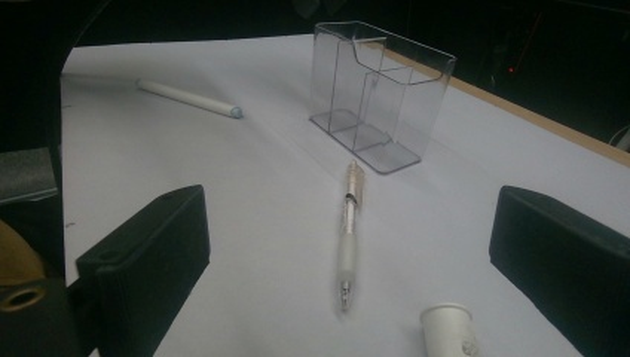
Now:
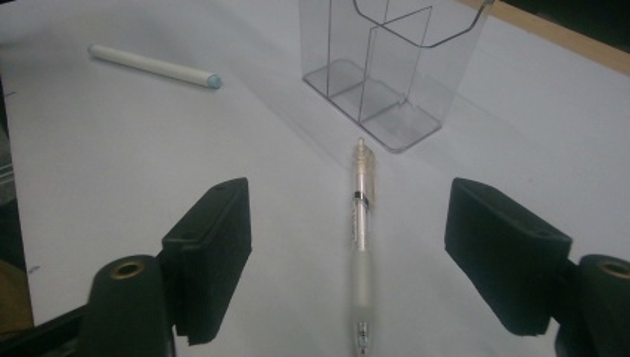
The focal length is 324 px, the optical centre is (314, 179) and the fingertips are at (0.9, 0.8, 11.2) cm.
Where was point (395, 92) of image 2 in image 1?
[383, 134]
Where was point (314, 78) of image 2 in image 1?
[319, 118]
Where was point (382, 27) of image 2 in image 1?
[376, 72]
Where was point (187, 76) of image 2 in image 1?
[214, 107]
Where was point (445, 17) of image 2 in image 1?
[422, 73]
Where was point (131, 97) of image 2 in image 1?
[166, 117]
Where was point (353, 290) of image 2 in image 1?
[339, 260]
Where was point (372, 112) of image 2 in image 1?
[364, 145]
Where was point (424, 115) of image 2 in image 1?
[406, 151]
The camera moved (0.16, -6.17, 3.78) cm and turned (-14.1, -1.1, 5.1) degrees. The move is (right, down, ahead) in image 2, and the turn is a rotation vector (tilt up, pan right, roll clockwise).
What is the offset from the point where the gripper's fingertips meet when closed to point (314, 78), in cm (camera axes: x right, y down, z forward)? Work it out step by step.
Same point in image 1: (319, 118)
Lens distortion: small
With the camera's turn undone = (319, 118) rotated by (14.1, 1.1, -5.1) degrees = (316, 29)
Shift in y = 29 - 78 = -49 px
Pixels from centre = 29 - 179 = -150 px
Depth = (focal length * move down - pixels from centre * move ahead) / shift = (324 * (-6.17) - (-150) * 3.78) / (-49) = (-1999.08 - (-567)) / (-49) = -1432.08 / (-49) = 29.2 cm
Right of the camera = (x - centre x) * depth / focal length = (314 - 314) * 29.2 / 324 = 0.0 cm
Down from the camera = (y - centre y) * depth / focal length = (78 - 179) * 29.2 / 324 = -9.1 cm
From the fingertips = (right, down, depth) - fingertips = (0.0, -9.1, 29.2) - (0.9, 0.8, 11.2) = (-0.9, -9.9, 18.0) cm
Between the fingers? no
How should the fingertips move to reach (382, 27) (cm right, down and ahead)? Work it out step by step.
Same point in image 1: (376, 72)
Lens distortion: small
With the camera's turn undone = (376, 72) rotated by (14.1, 1.1, -5.1) degrees = (376, -33)
Shift in y = -33 - 27 = -60 px
Pixels from centre = -33 - 179 = -212 px
Depth = (focal length * move down - pixels from centre * move ahead) / shift = (324 * (-6.17) - (-212) * 3.78) / (-60) = (-1999.08 - (-801.36)) / (-60) = -1197.72 / (-60) = 20.0 cm
Right of the camera ≈ 4.3 cm
Down from the camera ≈ -9.5 cm
From the fingertips = (right, down, depth) - fingertips = (4.3, -9.5, 20.0) - (0.9, 0.8, 11.2) = (3.4, -10.3, 8.8) cm
Between the fingers? no
